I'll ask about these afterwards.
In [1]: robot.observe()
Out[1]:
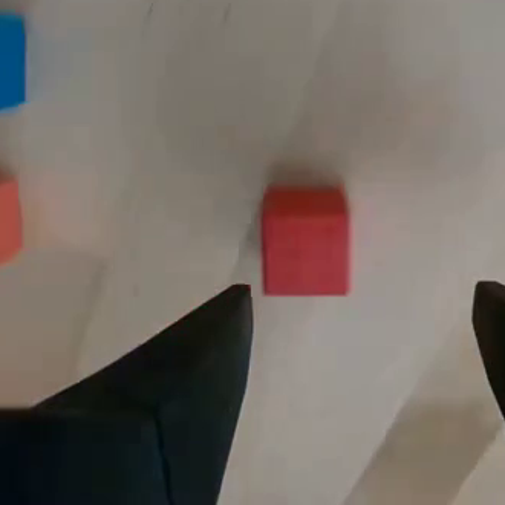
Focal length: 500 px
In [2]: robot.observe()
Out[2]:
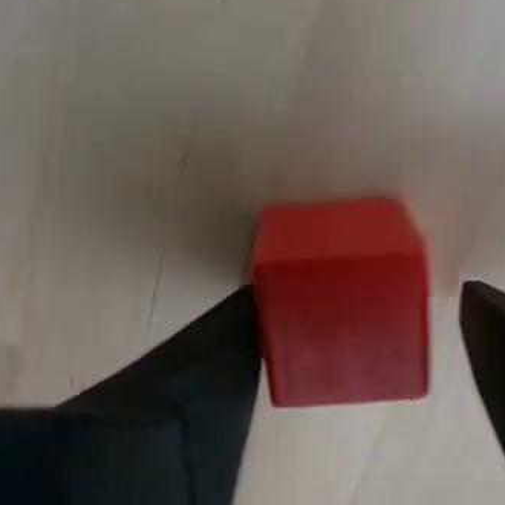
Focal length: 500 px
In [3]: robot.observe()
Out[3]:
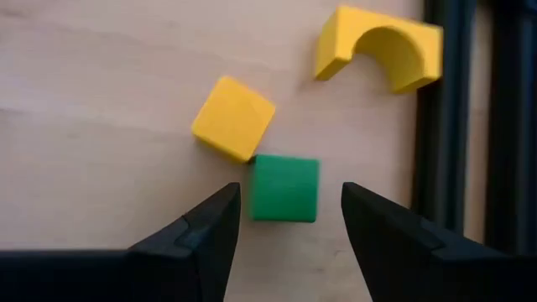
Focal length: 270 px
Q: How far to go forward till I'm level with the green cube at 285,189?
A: The along-axis distance from the fingertips to the green cube at 285,189 works out to 20 millimetres.
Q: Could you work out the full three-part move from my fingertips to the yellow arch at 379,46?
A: Measured from the fingertips in the gripper frame, the yellow arch at 379,46 lies 57 millimetres right, 58 millimetres up and 80 millimetres forward.
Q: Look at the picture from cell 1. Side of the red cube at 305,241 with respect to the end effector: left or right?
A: To bring the tool in line with the red cube at 305,241, nudge it left.
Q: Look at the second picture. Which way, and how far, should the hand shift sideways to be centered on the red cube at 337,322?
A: The arm's lateral step to align the jaws with the red cube at 337,322 is 6 millimetres left.
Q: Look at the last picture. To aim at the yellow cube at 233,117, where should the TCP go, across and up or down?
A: Lining the jaws up with the yellow cube at 233,117 requires a translation of 27 millimetres left and 26 millimetres up.
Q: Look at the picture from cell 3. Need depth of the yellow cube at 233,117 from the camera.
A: The camera sees the yellow cube at 233,117 at a depth of 128 millimetres.
